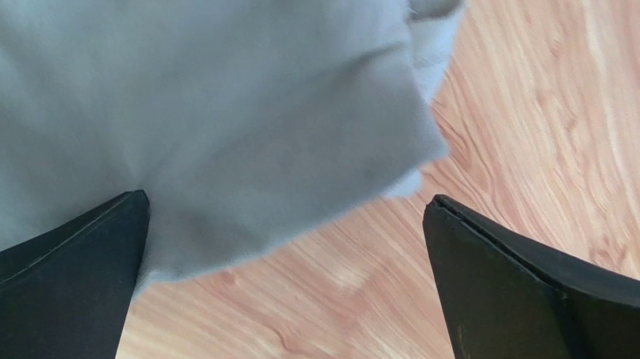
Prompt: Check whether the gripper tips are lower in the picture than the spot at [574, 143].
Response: yes

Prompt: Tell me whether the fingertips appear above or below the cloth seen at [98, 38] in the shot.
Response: below

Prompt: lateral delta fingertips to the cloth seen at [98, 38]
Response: 0.049 m left

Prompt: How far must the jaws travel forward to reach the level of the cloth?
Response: 0.022 m

